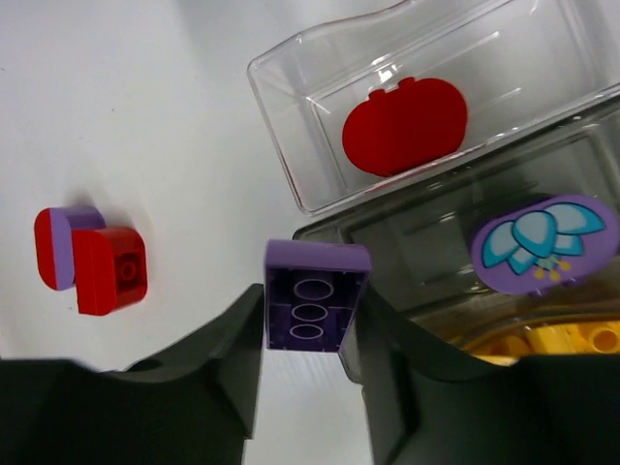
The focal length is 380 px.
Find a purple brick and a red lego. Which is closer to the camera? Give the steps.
Purple brick: at (315, 280), depth: about 11.8 cm
Red lego: at (110, 254), depth: about 26.6 cm
Comparison: 11.8 < 26.6
Closer to the camera: purple brick
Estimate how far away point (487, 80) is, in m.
0.207
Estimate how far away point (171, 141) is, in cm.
27.5
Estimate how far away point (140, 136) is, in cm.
28.3
